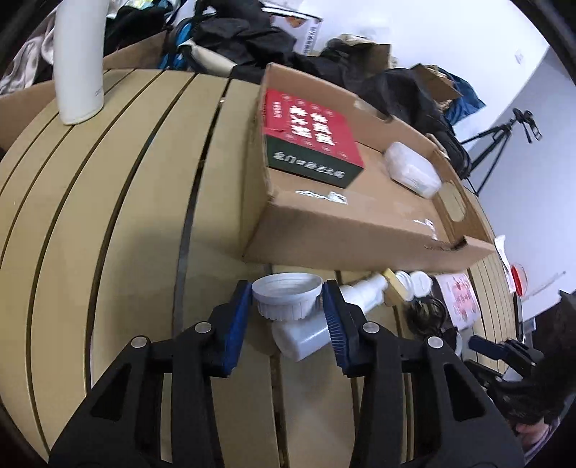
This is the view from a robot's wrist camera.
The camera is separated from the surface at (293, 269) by 155 millimetres.
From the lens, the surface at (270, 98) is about 206 millimetres away.
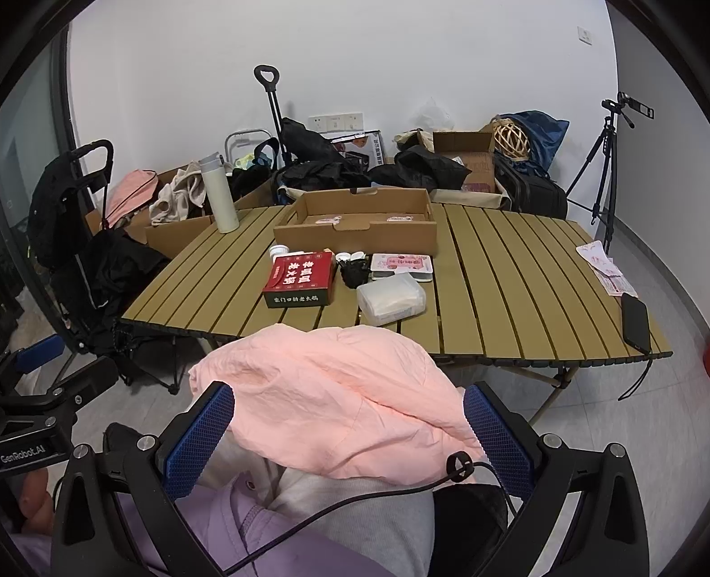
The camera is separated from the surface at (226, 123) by 1143 millimetres.
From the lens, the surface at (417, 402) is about 225 millimetres away.
